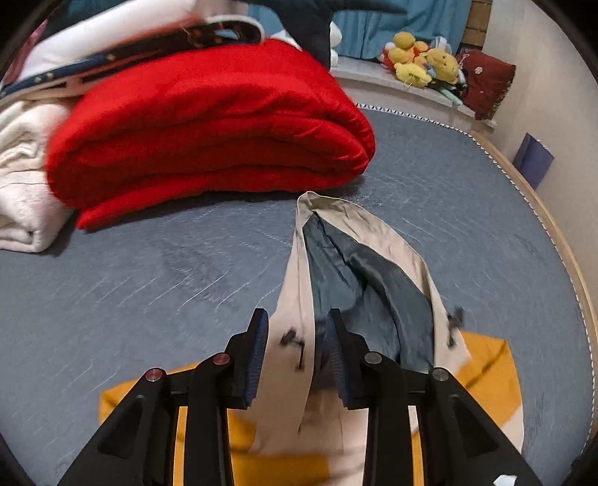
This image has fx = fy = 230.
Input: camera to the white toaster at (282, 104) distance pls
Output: can't see any white toaster
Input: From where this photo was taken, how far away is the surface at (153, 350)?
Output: ~23.2 centimetres
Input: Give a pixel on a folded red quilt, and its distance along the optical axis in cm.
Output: (209, 142), 25.4 centimetres
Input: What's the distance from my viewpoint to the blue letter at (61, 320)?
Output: not found
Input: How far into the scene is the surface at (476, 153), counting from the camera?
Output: ~68.8 centimetres
